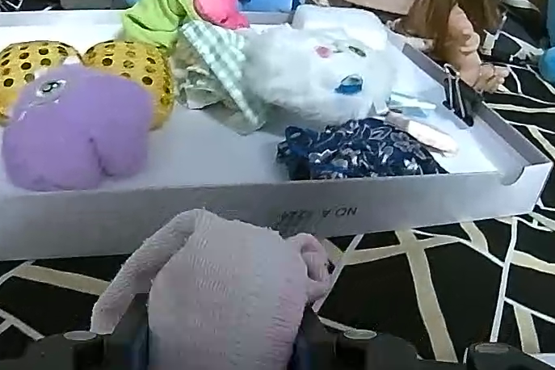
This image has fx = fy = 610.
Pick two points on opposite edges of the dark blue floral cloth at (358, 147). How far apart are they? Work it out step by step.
True size ≈ 7.8 cm
Edges: (277, 151), (423, 145)
Apparent size = sqrt((423 - 277)^2 + (151 - 145)^2) = 146 px
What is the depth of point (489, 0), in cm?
47.5
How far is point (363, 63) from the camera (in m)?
0.312
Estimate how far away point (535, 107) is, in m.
0.465
